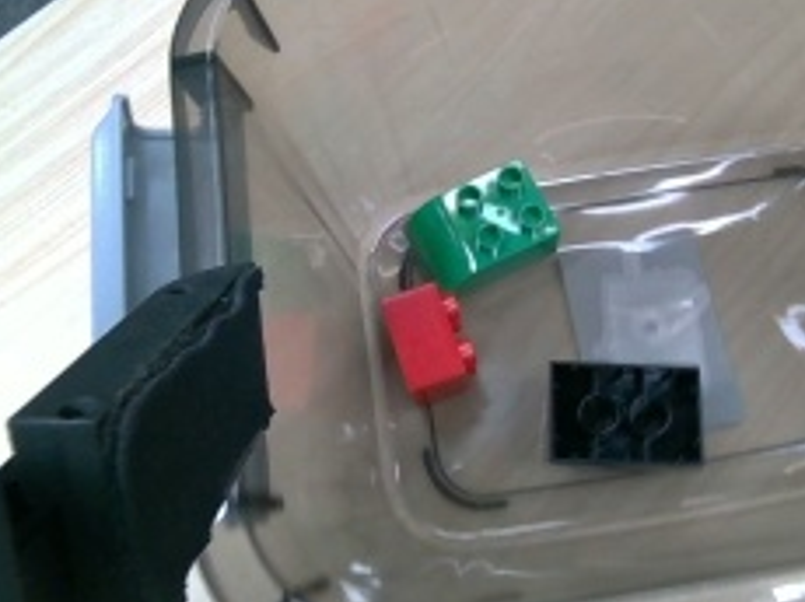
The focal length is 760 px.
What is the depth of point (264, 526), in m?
0.138
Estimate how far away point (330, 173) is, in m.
0.242
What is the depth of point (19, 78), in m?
0.317
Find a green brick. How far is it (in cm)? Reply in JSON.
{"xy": [481, 229], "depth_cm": 26.1}
